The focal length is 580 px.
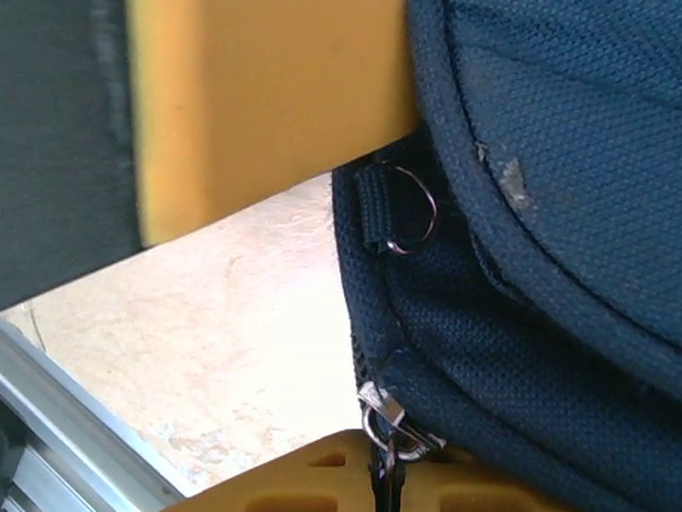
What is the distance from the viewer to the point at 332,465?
81mm

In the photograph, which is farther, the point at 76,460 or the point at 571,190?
the point at 76,460

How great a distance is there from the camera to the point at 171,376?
0.801 ft

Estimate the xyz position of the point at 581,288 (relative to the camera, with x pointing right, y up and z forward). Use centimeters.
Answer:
(3.0, -0.4, 7.1)

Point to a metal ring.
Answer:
(401, 209)

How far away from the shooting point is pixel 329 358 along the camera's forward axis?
0.209m

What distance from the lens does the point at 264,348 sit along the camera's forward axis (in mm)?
222

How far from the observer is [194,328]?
0.237m

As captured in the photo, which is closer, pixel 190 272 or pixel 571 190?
pixel 571 190

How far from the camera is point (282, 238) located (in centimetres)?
21.6

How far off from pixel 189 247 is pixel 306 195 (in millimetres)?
57

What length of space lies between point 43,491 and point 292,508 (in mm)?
259

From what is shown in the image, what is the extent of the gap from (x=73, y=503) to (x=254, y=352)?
0.412ft

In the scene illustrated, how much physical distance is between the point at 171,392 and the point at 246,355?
0.042m

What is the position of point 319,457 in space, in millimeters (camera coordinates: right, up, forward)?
(-3, -28, 81)

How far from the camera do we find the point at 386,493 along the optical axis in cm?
7.7

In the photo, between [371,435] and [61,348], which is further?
[61,348]

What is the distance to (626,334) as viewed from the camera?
2.70 inches
